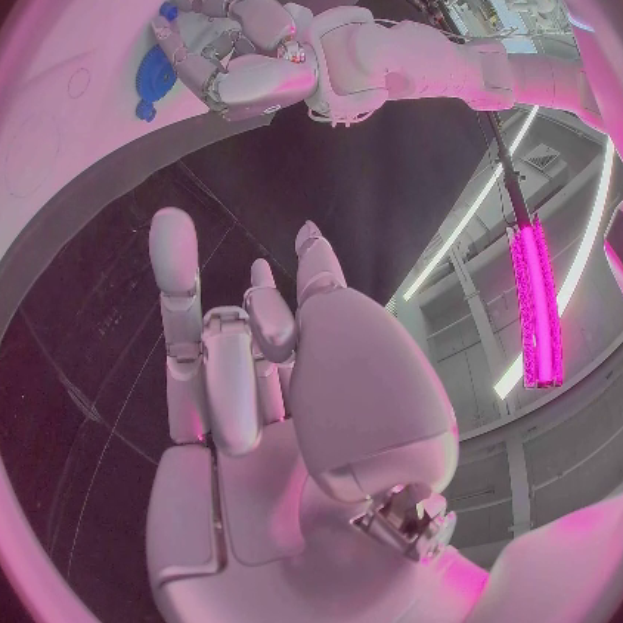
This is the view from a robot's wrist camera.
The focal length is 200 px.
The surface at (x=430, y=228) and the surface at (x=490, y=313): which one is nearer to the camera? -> The surface at (x=430, y=228).
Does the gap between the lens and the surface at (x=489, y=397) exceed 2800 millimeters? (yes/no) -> No.
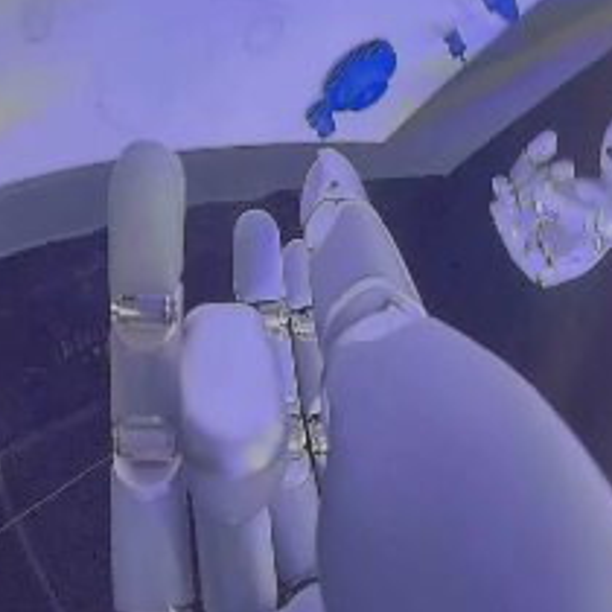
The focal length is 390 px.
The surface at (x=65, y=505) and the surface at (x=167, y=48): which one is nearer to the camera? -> The surface at (x=167, y=48).
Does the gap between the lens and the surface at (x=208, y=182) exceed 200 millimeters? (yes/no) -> Yes.
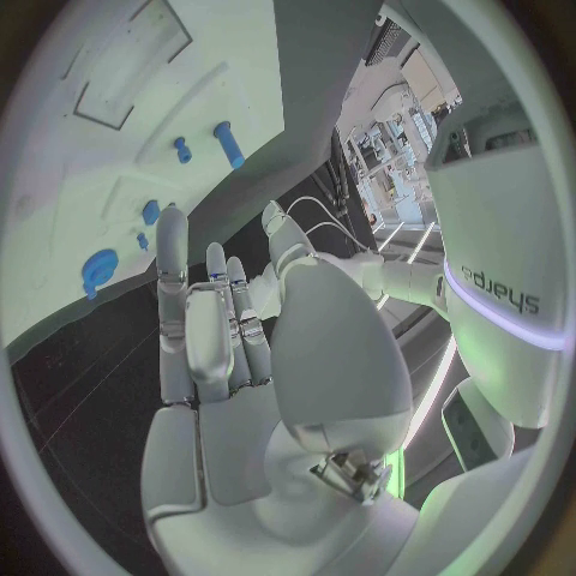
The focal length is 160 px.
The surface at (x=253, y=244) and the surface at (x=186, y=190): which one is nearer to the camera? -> The surface at (x=186, y=190).
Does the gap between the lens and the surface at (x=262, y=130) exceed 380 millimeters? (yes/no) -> No.
